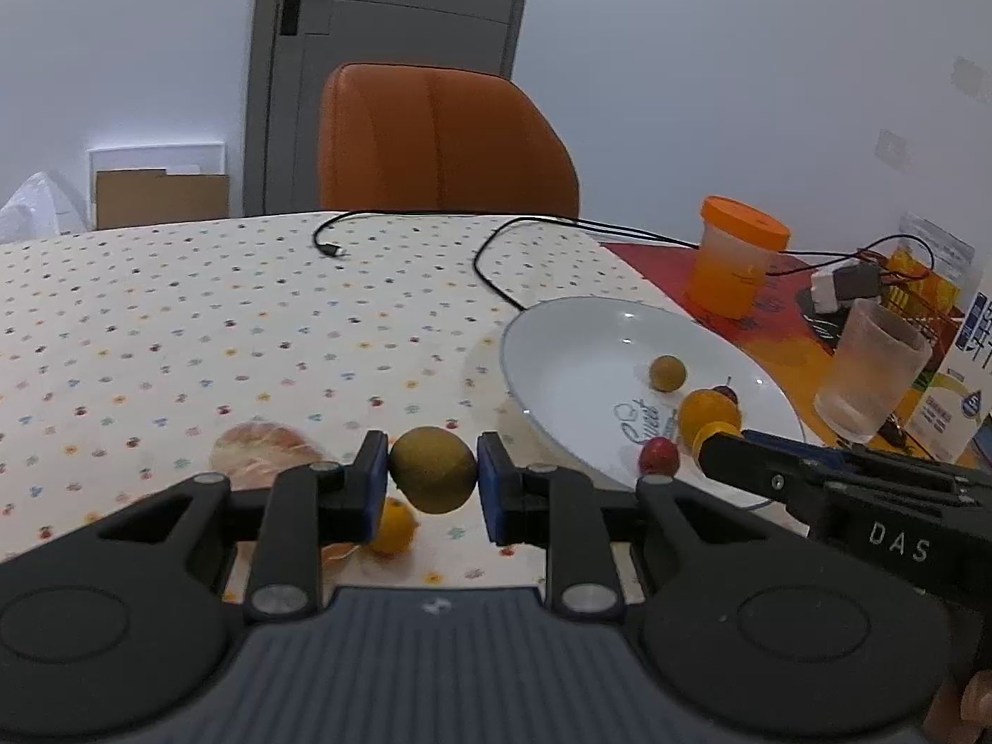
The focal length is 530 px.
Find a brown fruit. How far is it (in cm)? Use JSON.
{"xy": [432, 471], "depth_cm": 13.4}
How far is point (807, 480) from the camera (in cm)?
12.9
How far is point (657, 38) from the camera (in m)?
1.05
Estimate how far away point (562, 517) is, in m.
0.08
